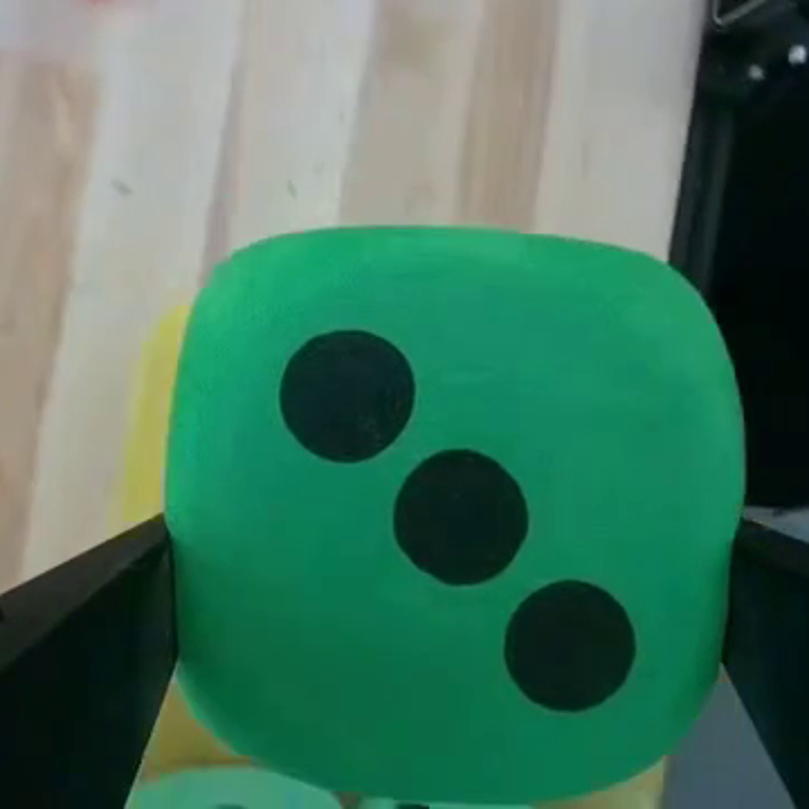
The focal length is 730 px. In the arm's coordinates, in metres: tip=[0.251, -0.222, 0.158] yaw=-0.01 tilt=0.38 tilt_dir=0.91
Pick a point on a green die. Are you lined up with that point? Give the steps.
Green die: at (457, 464)
Going straight down, the gripper lands at: (449, 537)
Error right in the picture ≈ -0.005 m
Error up in the picture ≈ 0.013 m
Picture right, in the arm's axes = (cos(yaw), sin(yaw)) = (cos(-0.01), sin(-0.01)) = (1.000, -0.010)
Picture up, in the arm's axes = (-sin(yaw), cos(yaw)) = (0.010, 1.000)
Move = error right × picture right + error up × picture up = -0.005 × (1.000, -0.010) + 0.013 × (0.010, 1.000) = (-0.005, 0.013) m
New position = tip + move = (0.251, -0.222) + (-0.005, 0.013) = (0.246, -0.209) m
Distance to move = √((-0.005)² + 0.013²) = 0.014 m
Lined up (within 0.02 m)? 0.014 < 0.02, so yes
